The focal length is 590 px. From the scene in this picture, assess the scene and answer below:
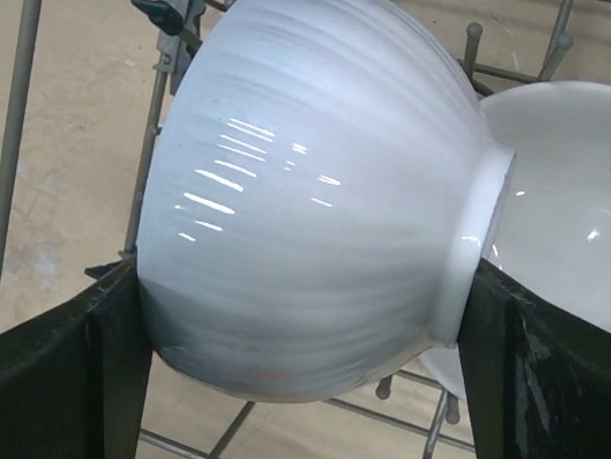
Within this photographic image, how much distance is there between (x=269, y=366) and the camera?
0.402 ft

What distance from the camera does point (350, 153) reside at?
0.115m

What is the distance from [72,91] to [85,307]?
0.875ft

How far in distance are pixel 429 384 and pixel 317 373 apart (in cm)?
20.7

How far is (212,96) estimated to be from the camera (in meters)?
0.116

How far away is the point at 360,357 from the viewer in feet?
0.416

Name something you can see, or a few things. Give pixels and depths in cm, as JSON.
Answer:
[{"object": "ribbed white bowl", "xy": [312, 211], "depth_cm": 11.3}]

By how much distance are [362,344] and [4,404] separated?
72mm

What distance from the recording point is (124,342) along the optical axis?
0.115m

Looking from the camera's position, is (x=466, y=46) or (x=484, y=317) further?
(x=466, y=46)

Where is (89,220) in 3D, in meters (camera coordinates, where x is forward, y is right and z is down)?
(0.350, -0.128, -0.005)

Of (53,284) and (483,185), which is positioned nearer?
(483,185)

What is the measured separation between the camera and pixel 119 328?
0.111m

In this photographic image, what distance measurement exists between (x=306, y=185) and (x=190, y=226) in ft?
0.079

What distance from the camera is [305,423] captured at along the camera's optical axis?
1.118ft

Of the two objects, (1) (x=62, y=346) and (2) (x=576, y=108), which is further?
(2) (x=576, y=108)

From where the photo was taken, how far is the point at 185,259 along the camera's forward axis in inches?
4.58

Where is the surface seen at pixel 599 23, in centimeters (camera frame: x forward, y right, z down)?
(26.5, 13.7, -9.6)
